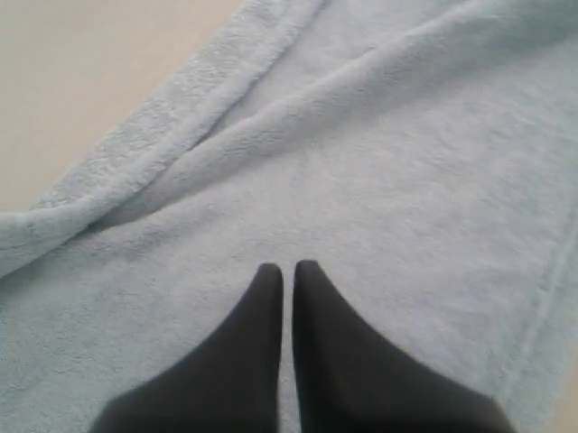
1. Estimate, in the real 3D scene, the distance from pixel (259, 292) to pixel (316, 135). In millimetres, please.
173 millimetres.
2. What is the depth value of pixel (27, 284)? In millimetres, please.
250 millimetres.
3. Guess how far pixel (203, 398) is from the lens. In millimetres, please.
56 millimetres.
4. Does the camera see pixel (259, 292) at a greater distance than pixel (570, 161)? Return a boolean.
False
